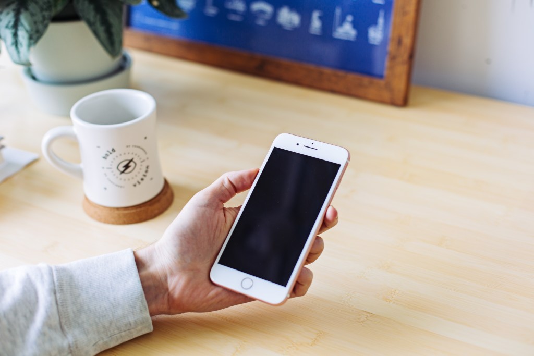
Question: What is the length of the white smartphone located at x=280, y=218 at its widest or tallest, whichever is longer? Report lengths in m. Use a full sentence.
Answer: The length of the white smartphone located at x=280, y=218 is about 0.149 m.

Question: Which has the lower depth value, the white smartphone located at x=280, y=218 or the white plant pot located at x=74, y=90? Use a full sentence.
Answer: For the white smartphone located at x=280, y=218 versus the white plant pot located at x=74, y=90, closer to the camera is the white smartphone.

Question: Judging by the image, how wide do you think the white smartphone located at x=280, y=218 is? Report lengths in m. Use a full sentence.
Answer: The breadth of the white smartphone located at x=280, y=218 is about 0.069 m.

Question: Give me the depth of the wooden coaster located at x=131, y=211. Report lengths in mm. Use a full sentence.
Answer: The estimated depth of the wooden coaster located at x=131, y=211 from the camera is 827 mm.

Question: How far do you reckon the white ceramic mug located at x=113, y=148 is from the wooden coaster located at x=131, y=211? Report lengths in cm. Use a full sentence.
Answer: The white ceramic mug located at x=113, y=148 and the wooden coaster located at x=131, y=211 are 7.2 cm apart.

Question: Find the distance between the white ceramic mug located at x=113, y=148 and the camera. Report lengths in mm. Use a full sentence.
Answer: From the viewpoint of this photo, the white ceramic mug located at x=113, y=148 is 792 mm away.

